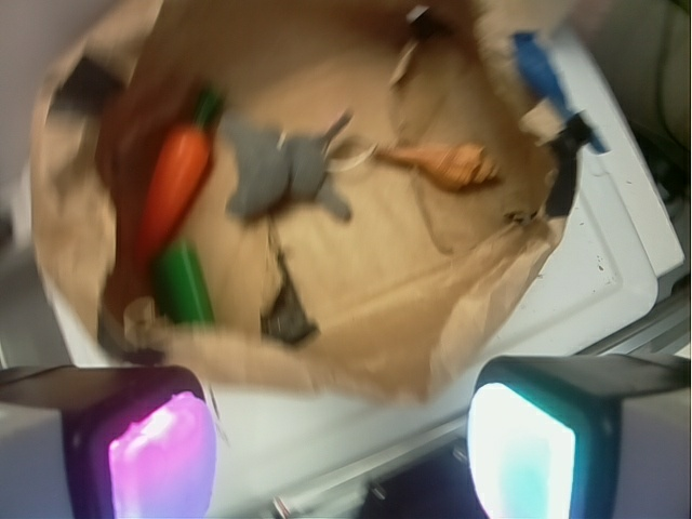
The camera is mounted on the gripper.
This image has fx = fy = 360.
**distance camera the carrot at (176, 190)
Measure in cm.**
~23.6 centimetres

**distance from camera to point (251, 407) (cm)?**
~24.0 centimetres

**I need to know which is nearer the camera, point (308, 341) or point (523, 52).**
point (523, 52)

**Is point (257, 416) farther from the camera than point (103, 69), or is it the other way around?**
point (257, 416)

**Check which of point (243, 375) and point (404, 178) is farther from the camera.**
point (404, 178)

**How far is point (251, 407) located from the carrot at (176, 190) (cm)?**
~15.4 centimetres

